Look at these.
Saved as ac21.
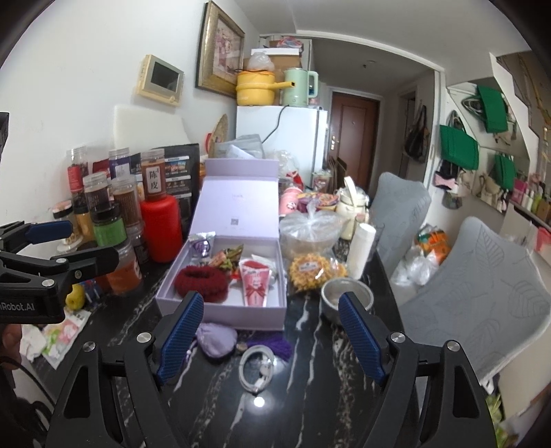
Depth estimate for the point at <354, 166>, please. approximately 363 cm
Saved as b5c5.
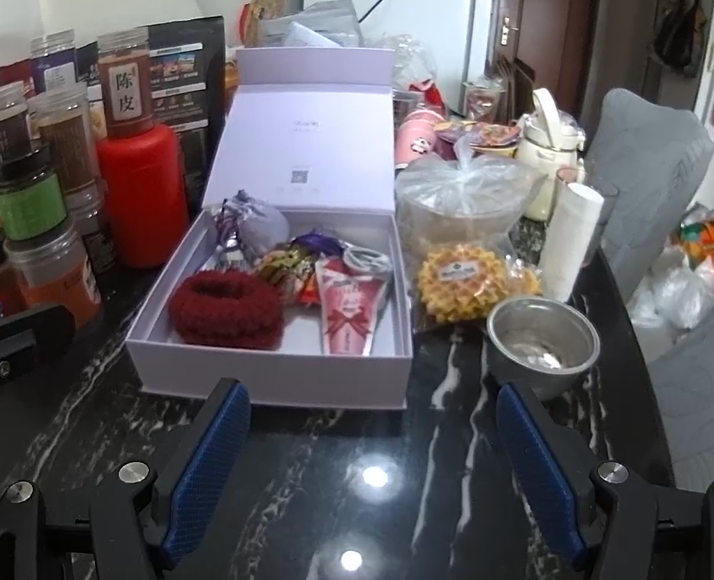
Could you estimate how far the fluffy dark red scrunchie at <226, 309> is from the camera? approximately 34 cm
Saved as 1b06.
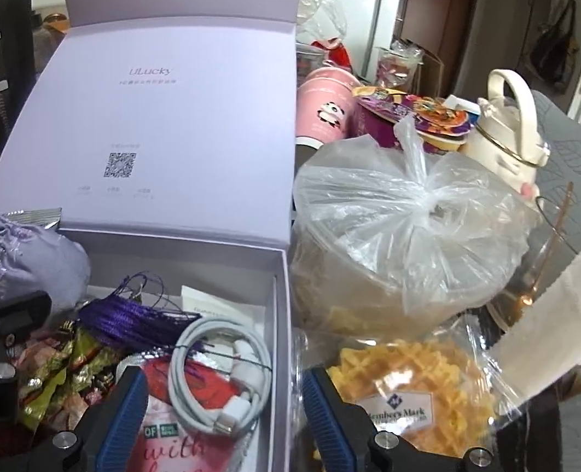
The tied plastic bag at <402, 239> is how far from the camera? approximately 16 cm
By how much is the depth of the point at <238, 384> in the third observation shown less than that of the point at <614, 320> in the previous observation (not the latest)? 28 cm
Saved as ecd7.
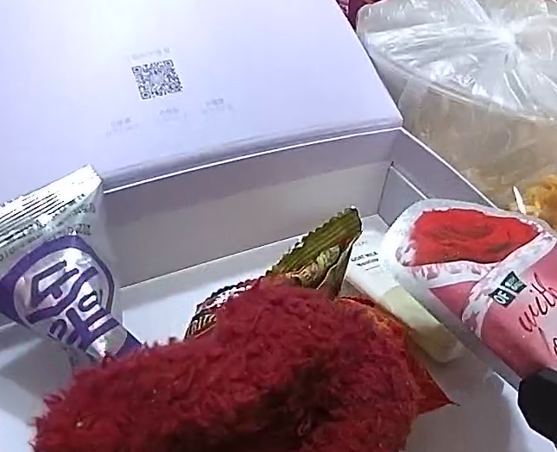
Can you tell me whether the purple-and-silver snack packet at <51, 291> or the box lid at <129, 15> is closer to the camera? the purple-and-silver snack packet
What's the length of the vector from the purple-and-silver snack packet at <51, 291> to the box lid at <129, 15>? approximately 14 cm
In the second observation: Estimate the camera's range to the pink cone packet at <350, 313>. approximately 38 cm
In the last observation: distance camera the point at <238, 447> approximately 8 cm
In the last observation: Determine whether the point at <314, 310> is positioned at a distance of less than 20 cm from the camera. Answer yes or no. yes
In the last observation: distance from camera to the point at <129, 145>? approximately 20 cm
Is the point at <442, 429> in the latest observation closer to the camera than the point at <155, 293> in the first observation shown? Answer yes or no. yes
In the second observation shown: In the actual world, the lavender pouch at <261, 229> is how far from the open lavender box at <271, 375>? approximately 16 cm
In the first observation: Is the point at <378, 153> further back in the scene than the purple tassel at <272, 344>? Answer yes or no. yes
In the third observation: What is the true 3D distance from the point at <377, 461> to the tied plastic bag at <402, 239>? approximately 12 cm
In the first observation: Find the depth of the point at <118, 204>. approximately 32 cm
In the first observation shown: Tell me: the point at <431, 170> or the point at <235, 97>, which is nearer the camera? the point at <235, 97>
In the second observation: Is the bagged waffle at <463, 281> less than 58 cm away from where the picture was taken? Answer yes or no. yes
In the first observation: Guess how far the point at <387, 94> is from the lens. approximately 258 cm
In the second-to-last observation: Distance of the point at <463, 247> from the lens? approximately 17 cm
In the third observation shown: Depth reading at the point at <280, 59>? approximately 24 cm
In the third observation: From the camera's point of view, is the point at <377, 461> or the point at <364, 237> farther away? the point at <364, 237>
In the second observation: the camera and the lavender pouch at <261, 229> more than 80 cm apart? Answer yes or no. no
